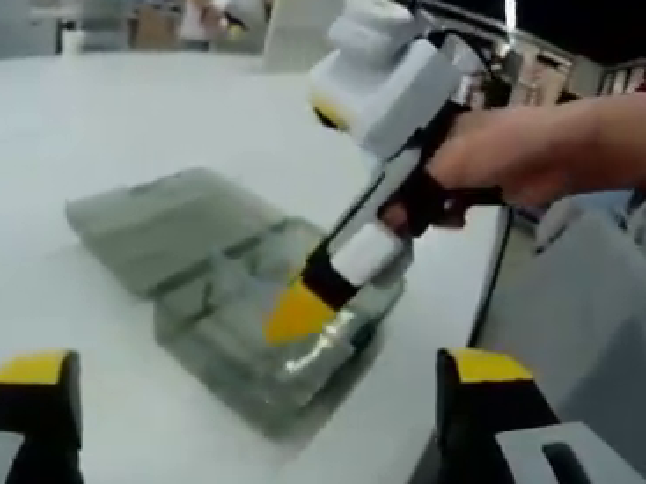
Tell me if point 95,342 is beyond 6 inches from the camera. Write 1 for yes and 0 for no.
1
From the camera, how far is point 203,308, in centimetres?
approximately 26 centimetres
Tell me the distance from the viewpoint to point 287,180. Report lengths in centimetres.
approximately 50 centimetres
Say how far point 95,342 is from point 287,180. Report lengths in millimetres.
approximately 348 millimetres
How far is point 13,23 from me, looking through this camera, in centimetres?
approximately 71 centimetres
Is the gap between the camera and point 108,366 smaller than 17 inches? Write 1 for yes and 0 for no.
1
